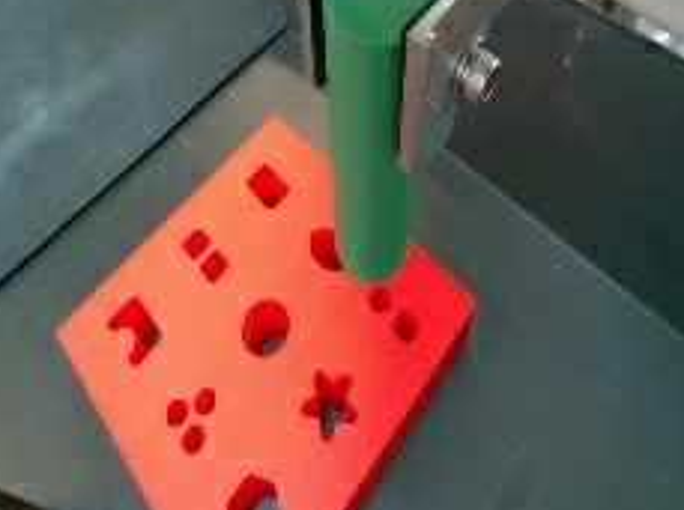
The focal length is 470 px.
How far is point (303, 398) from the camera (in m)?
0.32
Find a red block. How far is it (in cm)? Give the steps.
Position in the image: (234, 368)
Endpoints: (141, 248), (373, 480)
Apparent size = sqrt((373 - 141)^2 + (480 - 248)^2) = 328 px
Real size ≈ 23.1 cm
Depth = focal length * real size / apparent size = 470 * 23.1 / 328 = 33.1 cm
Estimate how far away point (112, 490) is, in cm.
34.8
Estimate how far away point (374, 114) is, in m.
0.13
